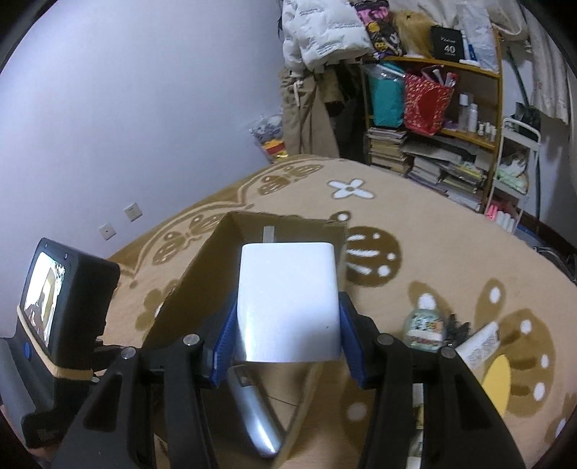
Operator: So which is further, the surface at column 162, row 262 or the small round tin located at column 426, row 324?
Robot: The surface at column 162, row 262
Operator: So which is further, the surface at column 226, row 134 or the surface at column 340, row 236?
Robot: The surface at column 226, row 134
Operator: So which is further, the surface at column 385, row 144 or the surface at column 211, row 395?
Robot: The surface at column 385, row 144
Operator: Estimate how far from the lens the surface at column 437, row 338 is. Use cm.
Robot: Approximately 18.0 cm
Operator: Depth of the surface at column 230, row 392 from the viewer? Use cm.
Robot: Approximately 19.6 cm
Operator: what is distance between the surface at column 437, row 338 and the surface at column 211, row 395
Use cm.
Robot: Approximately 25.4 cm
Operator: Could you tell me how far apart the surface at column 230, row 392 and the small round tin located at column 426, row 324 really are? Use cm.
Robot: Approximately 22.4 cm
